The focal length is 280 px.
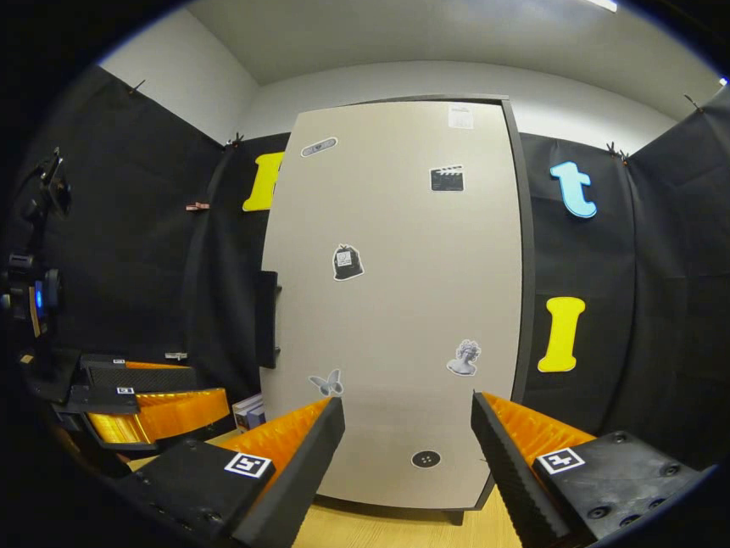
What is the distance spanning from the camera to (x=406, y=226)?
35.2 centimetres

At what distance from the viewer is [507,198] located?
310 millimetres

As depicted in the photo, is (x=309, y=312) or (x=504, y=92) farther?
(x=504, y=92)

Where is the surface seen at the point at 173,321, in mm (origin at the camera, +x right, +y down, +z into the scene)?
(-846, 224, 958)

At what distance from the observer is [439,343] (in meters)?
0.319

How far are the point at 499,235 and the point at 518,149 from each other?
161 mm

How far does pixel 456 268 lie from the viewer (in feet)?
1.064

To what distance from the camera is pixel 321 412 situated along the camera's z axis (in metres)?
0.130

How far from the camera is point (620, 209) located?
0.737m

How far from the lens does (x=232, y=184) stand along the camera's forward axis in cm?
109.5

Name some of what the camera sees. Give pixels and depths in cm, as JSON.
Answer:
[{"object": "cabinet door", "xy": [400, 303], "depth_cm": 34.1}]

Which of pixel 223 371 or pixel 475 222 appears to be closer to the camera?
pixel 475 222

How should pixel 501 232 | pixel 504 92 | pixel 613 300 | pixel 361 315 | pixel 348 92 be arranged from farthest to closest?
1. pixel 348 92
2. pixel 504 92
3. pixel 613 300
4. pixel 361 315
5. pixel 501 232

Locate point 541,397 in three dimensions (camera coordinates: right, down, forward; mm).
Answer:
(636, 528, 755)

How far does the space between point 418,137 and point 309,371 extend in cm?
42.7

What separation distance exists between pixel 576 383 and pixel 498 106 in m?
1.061

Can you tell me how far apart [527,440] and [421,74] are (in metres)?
1.690

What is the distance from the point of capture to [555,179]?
834mm
